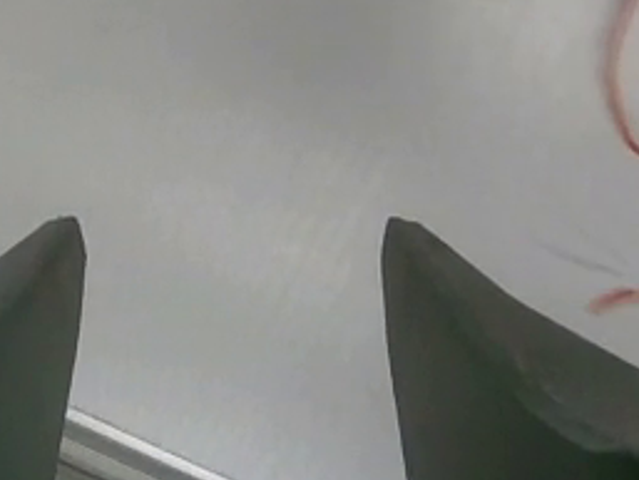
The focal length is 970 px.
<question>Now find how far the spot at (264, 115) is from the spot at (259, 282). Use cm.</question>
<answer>5.7 centimeters</answer>
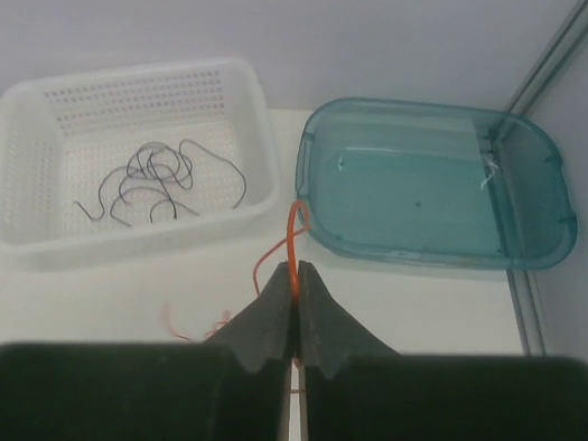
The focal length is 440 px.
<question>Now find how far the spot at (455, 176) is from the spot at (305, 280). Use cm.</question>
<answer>64.3 centimeters</answer>
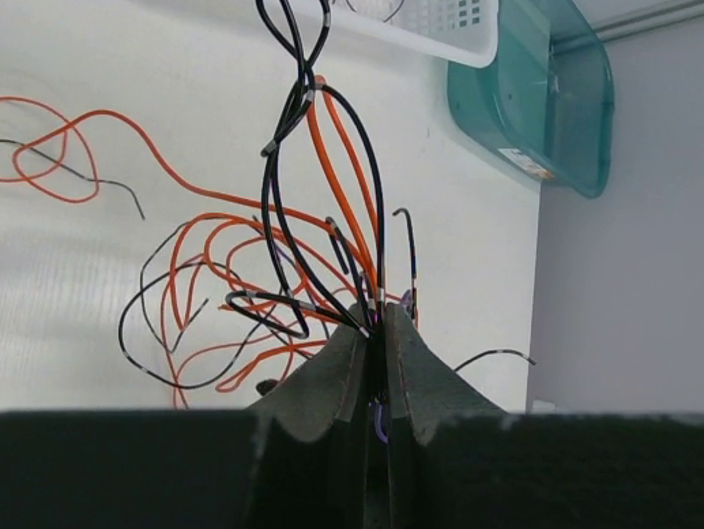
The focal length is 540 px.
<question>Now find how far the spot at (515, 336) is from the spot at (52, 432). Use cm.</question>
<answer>78.7 centimeters</answer>
